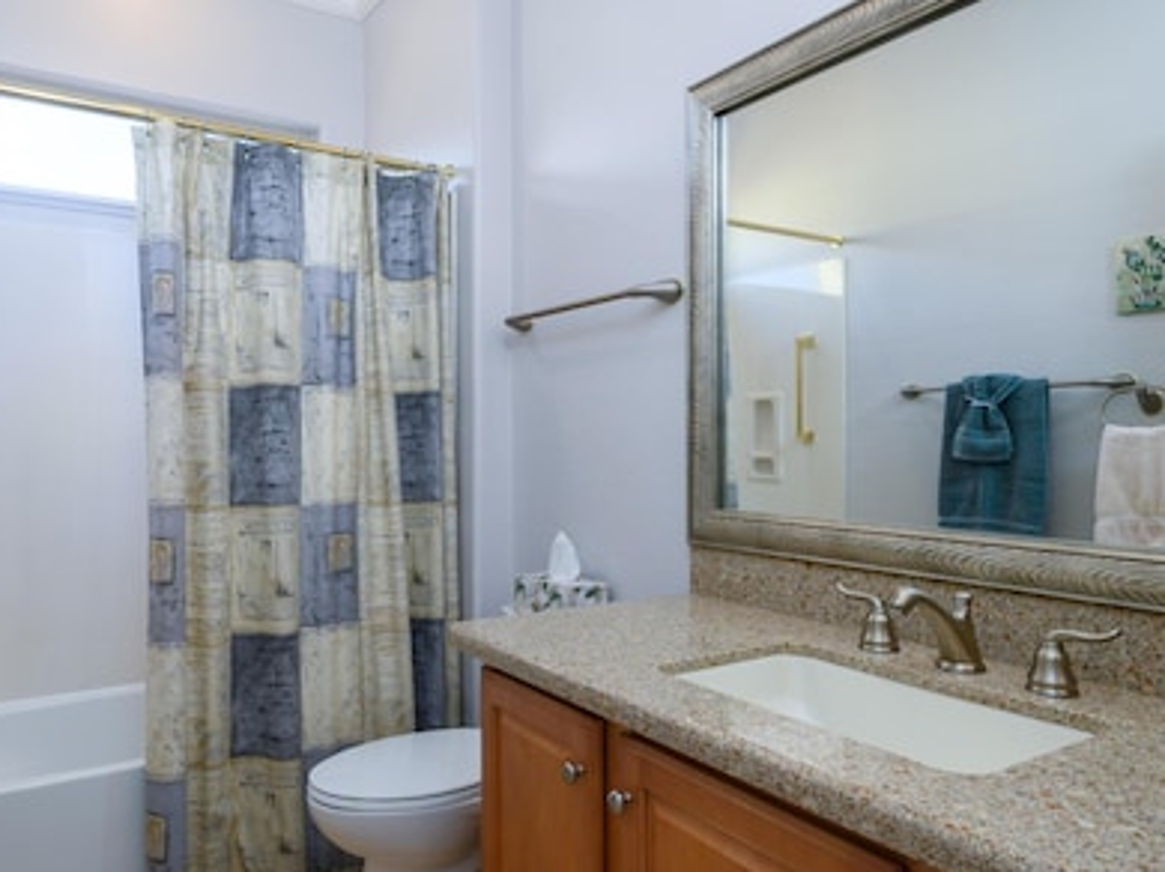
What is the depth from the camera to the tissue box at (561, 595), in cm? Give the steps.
Opposite edges: (512, 595), (610, 586)
True size across the view ≈ 24.0 cm
Apparent size = √((610 − 512)² + (595 − 586)²) = 98 px
Focal length ≈ 820 px
Distance from the camera = focal length × true size ÷ apparent size = 820 × 24.0 ÷ 98 = 200.8 cm
